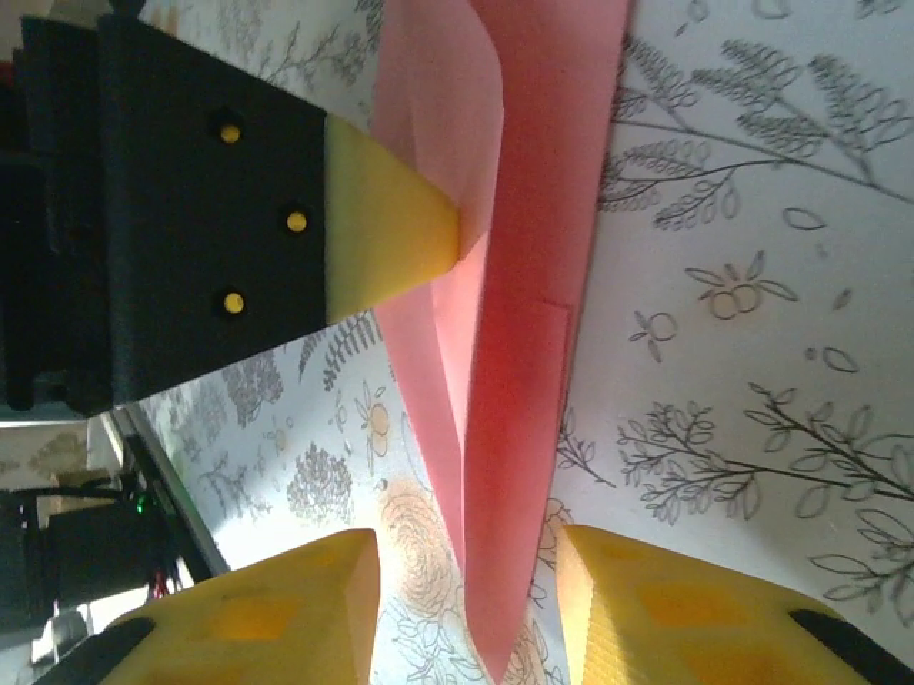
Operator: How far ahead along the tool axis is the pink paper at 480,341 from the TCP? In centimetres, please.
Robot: 5.4 cm
